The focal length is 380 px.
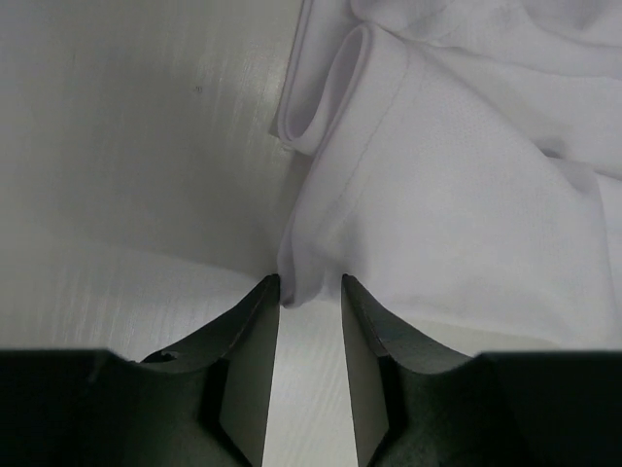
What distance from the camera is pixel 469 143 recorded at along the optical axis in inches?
4.99

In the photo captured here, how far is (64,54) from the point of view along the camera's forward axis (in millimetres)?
106

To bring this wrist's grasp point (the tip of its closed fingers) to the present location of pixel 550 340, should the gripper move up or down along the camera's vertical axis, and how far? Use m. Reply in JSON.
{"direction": "down", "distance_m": 0.037}

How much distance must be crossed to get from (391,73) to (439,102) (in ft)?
0.066

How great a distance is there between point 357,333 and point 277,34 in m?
0.092

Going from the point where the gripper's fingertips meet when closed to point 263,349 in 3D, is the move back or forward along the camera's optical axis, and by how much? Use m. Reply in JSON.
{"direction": "back", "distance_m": 0.045}

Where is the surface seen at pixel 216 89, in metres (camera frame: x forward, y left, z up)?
(0.119, 0.030, 0.047)

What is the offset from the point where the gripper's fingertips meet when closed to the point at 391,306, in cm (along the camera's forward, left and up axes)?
(1.6, -3.6, -1.2)

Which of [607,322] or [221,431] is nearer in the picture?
[221,431]

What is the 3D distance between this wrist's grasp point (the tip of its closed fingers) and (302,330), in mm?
28

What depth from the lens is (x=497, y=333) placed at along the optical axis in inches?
7.74

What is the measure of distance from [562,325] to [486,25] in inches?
6.30

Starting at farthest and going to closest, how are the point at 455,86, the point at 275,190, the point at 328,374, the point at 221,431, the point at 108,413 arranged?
the point at 328,374 → the point at 275,190 → the point at 455,86 → the point at 221,431 → the point at 108,413

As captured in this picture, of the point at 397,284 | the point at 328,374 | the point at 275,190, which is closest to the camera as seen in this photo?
the point at 275,190

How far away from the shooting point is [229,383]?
6.4 cm

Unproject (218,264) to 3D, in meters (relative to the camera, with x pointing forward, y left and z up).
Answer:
(0.143, 0.036, -0.009)

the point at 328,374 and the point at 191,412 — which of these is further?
the point at 328,374

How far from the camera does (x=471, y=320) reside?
18.3cm

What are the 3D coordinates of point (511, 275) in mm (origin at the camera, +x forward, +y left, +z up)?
(176, -92, -17)

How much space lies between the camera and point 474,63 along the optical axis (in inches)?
5.14

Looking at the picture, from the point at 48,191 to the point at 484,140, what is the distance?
142mm

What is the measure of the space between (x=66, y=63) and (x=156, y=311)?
0.285 feet

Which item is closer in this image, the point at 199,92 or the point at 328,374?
the point at 199,92

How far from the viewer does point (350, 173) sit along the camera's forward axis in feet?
0.398

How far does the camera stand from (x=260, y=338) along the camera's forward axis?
98 mm

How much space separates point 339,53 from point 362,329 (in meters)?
0.081

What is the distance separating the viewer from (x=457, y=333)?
0.621 ft
